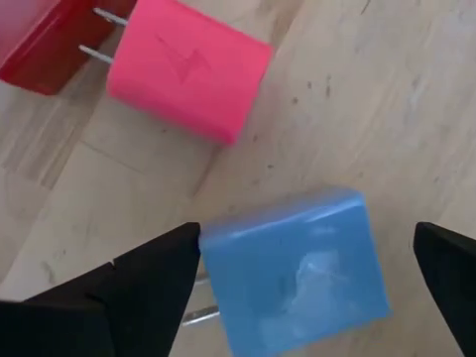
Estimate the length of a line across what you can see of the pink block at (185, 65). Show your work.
Physical size ≈ 3.8 cm
Edge pixels: (121, 38), (255, 96)
Size in the image = √((255 − 121)² + (96 − 38)²) = 146 px
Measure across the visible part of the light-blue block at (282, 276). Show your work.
Physical size ≈ 5.3 cm
Edge pixels: (213, 297), (376, 249)
Size in the image = √((376 − 213)² + (297 − 249)²) = 170 px
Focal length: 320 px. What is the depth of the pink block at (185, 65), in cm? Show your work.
Distance from the camera = focal length × physical size ÷ size in the image = 320 × 3.8 ÷ 146 = 8.3 cm
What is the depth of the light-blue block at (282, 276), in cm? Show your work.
Distance from the camera = focal length × physical size ÷ size in the image = 320 × 5.3 ÷ 170 = 10.0 cm
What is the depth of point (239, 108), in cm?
8.8
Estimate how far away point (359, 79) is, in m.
0.13
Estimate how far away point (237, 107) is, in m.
0.09
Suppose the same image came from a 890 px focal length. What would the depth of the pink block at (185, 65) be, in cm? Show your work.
Distance from the camera = focal length × physical size ÷ size in the image = 890 × 3.8 ÷ 146 = 23.2 cm
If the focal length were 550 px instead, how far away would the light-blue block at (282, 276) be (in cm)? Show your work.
Distance from the camera = focal length × physical size ÷ size in the image = 550 × 5.3 ÷ 170 = 17.1 cm
